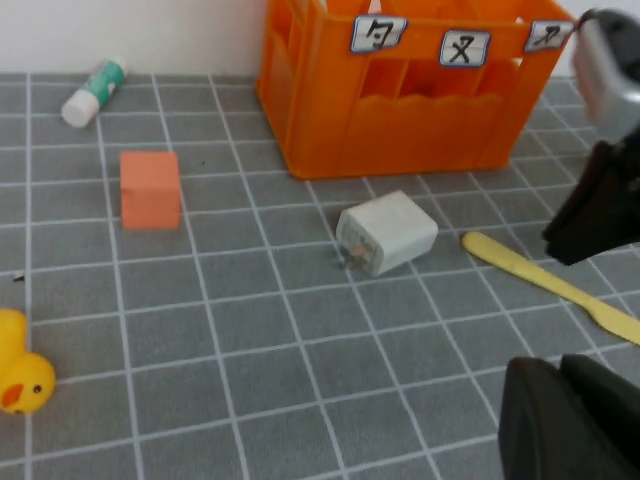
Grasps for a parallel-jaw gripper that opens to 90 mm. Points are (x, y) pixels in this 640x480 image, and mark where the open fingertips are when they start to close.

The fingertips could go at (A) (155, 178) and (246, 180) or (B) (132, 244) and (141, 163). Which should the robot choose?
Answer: B

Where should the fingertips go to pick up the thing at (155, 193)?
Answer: [[103, 201], [193, 201]]

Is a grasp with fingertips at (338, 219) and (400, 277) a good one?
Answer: Yes

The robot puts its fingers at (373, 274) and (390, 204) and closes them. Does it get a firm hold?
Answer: No

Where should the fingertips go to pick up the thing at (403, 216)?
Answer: [[327, 219], [393, 286]]

